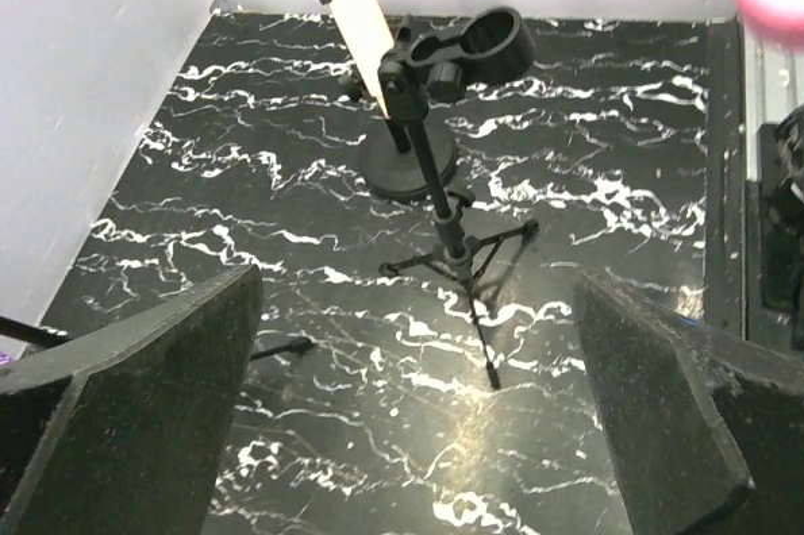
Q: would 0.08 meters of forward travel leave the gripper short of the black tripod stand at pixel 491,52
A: yep
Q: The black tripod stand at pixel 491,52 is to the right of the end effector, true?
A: yep
